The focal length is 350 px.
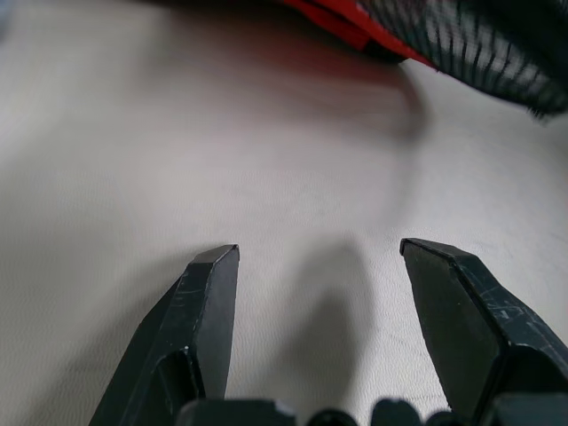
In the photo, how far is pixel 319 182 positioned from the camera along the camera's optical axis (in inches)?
5.44

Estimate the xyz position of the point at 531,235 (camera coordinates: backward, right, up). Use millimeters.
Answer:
(-152, 108, -9)

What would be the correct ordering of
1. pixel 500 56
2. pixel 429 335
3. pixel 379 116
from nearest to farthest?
pixel 429 335 → pixel 500 56 → pixel 379 116

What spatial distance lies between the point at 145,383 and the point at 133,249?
2.29 inches

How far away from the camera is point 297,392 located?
0.094 metres

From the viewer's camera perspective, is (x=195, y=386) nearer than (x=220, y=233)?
Yes

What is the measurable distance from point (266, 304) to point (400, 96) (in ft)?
0.451

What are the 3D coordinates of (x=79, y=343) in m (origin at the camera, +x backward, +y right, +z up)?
(-0.090, -0.053, -0.034)

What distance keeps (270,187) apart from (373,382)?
0.073 meters

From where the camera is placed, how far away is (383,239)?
13.0 centimetres

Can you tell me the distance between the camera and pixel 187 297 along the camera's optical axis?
0.071 meters

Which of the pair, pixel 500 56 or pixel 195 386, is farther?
pixel 500 56

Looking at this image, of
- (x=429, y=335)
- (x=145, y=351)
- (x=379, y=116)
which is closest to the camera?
(x=145, y=351)

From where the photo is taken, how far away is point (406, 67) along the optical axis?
19.9 centimetres

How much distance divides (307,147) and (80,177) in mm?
86

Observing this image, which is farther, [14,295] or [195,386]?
[14,295]

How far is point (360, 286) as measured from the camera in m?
0.117

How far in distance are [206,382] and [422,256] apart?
0.201ft

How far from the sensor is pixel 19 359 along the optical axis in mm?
86

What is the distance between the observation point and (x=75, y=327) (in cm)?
9.2

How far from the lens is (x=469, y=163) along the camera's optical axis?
16.9 cm

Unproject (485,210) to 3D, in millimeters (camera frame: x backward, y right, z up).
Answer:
(-153, 89, 2)
